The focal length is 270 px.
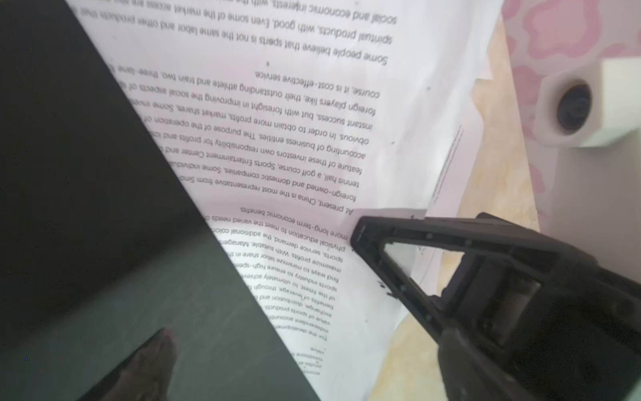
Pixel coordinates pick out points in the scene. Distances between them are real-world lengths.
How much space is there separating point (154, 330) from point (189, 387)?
3.5 centimetres

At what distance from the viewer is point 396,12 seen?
0.117m

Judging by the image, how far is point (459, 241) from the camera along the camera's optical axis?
121mm

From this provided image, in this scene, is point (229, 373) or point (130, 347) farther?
point (229, 373)

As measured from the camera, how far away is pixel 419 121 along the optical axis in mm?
131

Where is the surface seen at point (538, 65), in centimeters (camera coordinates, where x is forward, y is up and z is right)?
(40.0, 18.1, 31.1)

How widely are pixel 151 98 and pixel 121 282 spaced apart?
80 mm

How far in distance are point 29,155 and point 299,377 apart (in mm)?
178

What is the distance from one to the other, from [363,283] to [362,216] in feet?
0.153

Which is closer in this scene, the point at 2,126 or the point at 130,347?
the point at 2,126

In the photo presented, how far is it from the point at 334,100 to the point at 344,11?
0.113 ft

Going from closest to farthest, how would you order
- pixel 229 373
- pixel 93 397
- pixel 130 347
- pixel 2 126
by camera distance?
pixel 93 397
pixel 2 126
pixel 130 347
pixel 229 373

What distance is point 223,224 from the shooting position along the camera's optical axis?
14.4 cm

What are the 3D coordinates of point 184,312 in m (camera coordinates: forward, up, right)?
(0.134, -0.053, -0.069)

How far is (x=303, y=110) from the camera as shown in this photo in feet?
0.419

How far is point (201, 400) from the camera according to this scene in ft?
0.460

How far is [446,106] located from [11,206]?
0.186 m

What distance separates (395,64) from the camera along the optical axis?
122 mm

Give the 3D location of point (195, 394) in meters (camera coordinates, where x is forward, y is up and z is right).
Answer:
(0.138, -0.093, -0.065)

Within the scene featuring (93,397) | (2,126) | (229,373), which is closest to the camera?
(93,397)

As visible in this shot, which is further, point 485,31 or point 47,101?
point 485,31

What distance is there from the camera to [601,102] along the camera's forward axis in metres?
0.109

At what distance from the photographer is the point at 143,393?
0.077 meters
